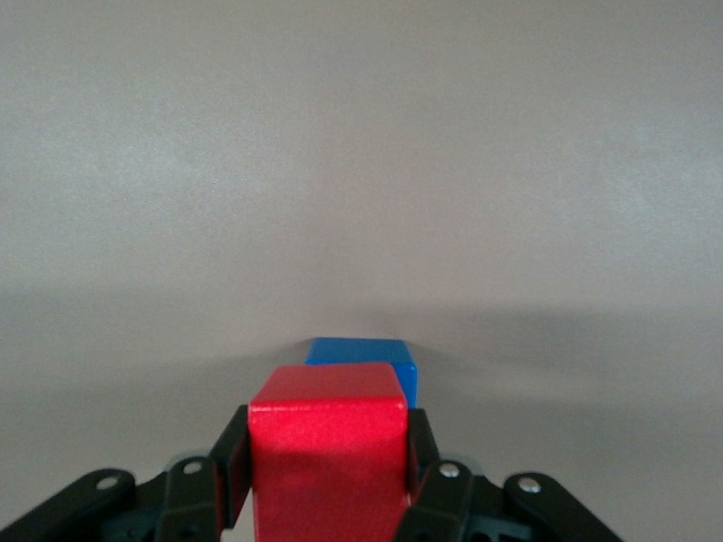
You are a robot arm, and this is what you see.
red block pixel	<328, 453>
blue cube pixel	<364, 359>
